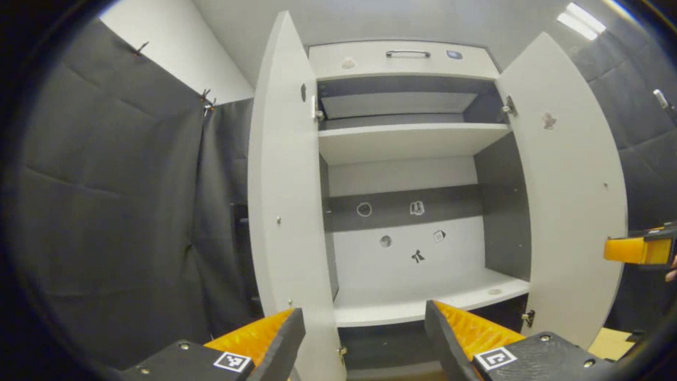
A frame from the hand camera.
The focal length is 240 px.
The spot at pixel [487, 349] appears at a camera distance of 7cm.
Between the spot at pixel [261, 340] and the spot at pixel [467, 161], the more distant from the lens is the spot at pixel [467, 161].
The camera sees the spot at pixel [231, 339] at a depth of 9cm.
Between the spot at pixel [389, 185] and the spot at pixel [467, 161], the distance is 29cm.
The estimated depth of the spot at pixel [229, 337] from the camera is 10cm.
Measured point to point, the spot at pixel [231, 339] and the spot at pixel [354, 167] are 69cm apart.
